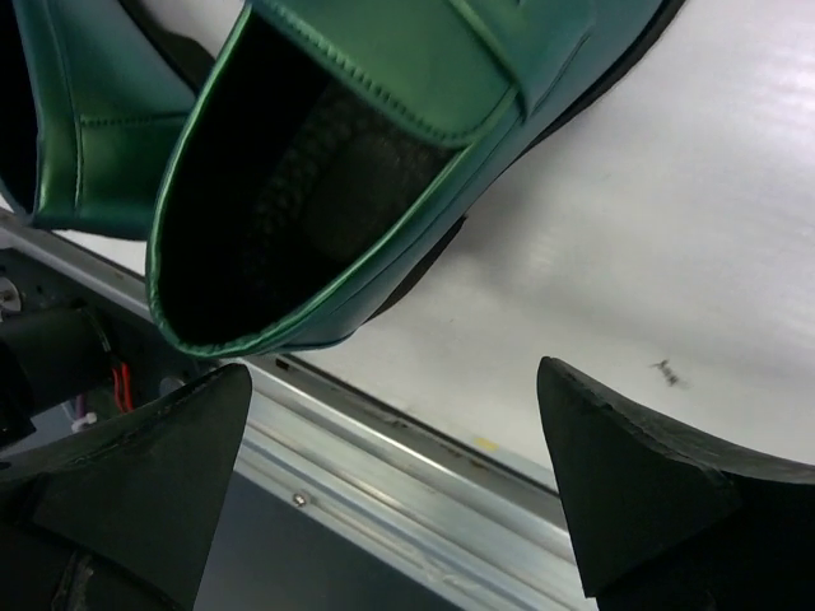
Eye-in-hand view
Measured along the approach axis, the fingertips are short of the green canvas shoe at <352, 124> by 9.8 cm.
